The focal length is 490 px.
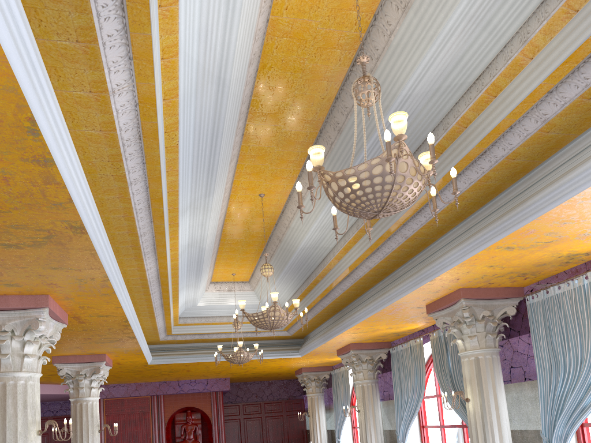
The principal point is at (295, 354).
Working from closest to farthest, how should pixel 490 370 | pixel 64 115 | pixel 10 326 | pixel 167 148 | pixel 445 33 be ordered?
1. pixel 64 115
2. pixel 445 33
3. pixel 167 148
4. pixel 10 326
5. pixel 490 370

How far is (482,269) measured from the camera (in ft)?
20.5

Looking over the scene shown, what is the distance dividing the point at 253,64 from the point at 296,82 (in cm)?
63

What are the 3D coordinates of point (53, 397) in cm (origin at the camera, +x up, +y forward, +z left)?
(-143, 1644, 805)

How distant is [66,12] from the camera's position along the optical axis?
264cm

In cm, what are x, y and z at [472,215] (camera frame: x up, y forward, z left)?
(166, 590, -211)

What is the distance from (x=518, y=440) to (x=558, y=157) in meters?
4.55

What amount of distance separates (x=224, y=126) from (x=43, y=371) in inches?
383

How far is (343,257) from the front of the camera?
797cm

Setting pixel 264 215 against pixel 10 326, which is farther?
pixel 264 215

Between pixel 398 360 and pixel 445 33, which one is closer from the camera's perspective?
pixel 445 33

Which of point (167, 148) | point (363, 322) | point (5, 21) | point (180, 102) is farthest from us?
point (363, 322)

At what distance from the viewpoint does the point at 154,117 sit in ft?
12.3

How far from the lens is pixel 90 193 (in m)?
3.74

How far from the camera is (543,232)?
16.6ft

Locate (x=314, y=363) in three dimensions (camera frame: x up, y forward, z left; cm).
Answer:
(-29, 1542, -60)

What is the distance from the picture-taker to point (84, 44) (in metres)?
2.86

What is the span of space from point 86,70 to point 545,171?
4074mm

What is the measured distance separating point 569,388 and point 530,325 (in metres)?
1.10

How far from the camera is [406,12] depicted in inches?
157

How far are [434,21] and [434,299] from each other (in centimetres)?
441

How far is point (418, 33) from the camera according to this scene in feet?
13.2

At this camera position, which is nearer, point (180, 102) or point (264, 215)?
point (180, 102)
